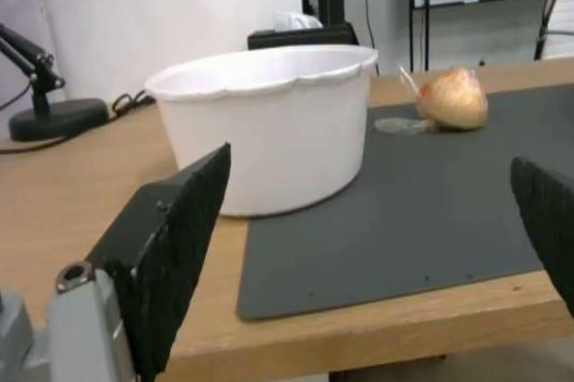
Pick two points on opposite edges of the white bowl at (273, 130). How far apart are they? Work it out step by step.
True size ≈ 17.9 cm
Edges: (170, 141), (365, 122)
Size in the image = sqrt((365 - 170)^2 + (141 - 122)^2) = 196 px
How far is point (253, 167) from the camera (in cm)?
30.4
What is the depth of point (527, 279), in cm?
24.0
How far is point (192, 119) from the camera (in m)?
0.294
